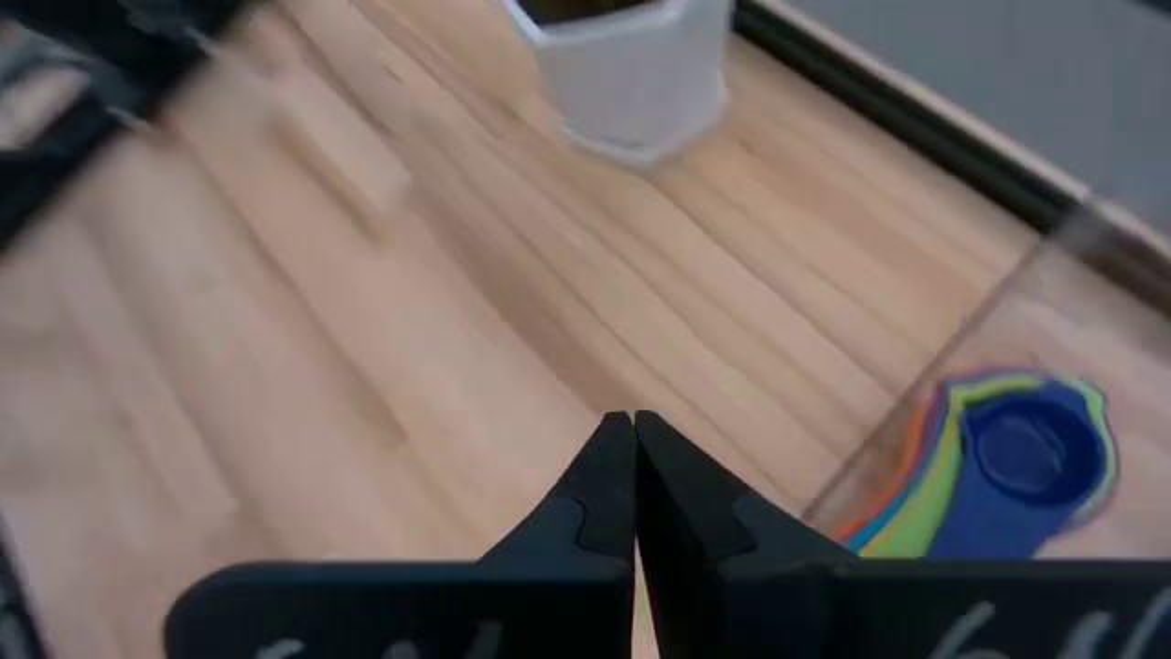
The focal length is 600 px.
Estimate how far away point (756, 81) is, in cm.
44.0
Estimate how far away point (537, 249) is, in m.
0.449
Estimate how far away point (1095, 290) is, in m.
0.351
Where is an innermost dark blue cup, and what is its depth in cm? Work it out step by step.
Location: (1031, 440)
Edges: (1024, 392), (1043, 506)
Size in pixels = √((1043 - 1024)² + (506 - 392)²) = 116 px
Physical size ≈ 5.2 cm
Distance = focal length · physical size / size in pixels = 600 · 5.2 / 116 = 26.9 cm
